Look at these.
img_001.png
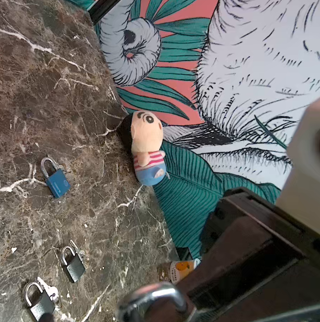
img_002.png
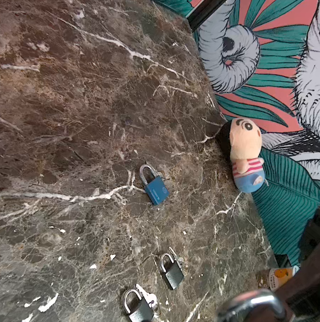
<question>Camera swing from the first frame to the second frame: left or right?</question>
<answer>Left</answer>
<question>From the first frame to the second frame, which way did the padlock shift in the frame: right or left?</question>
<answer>Right</answer>
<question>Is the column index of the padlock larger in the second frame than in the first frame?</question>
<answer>Yes</answer>
